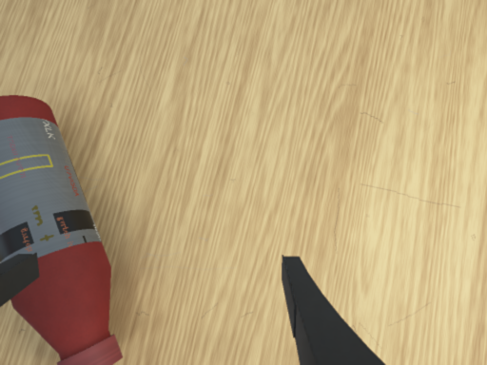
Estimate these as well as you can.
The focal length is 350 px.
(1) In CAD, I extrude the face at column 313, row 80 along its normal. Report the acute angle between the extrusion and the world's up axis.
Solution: 0°
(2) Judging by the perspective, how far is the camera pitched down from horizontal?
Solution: 79°
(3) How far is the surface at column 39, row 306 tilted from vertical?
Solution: 67°
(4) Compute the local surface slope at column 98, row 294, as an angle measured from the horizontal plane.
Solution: 71°
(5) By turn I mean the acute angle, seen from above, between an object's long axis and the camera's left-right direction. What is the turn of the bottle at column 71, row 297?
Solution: 65°
